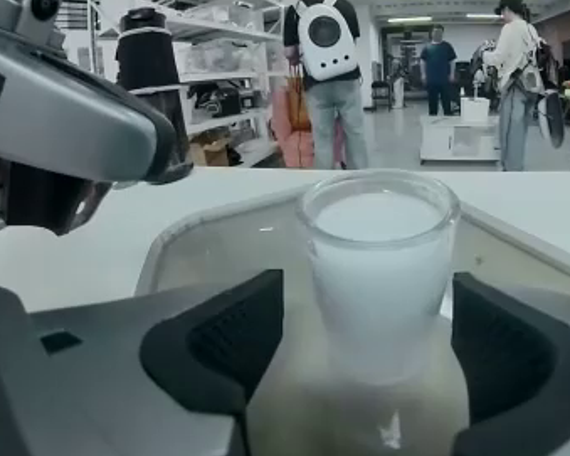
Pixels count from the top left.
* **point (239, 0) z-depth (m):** 2.03
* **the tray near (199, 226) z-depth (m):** 0.26
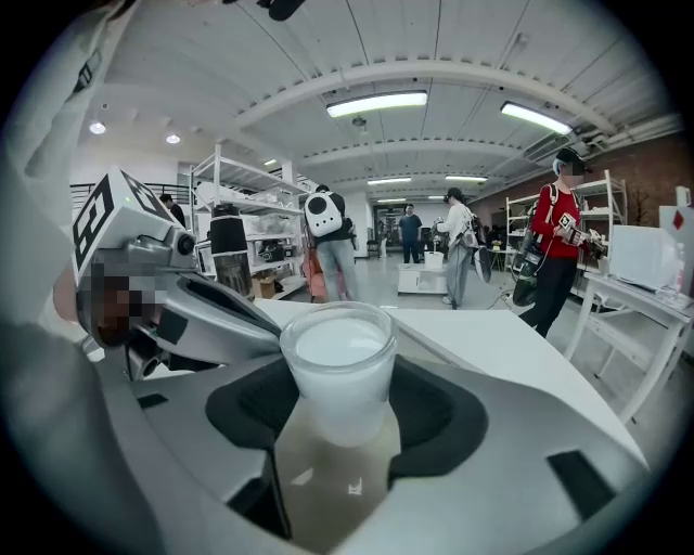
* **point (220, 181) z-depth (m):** 1.77
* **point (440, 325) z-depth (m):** 0.25
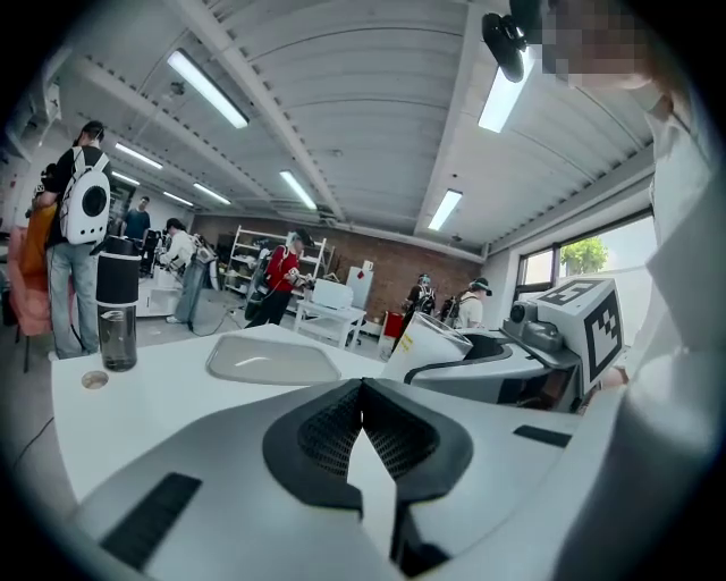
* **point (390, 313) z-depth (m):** 3.72
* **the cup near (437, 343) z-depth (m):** 0.12
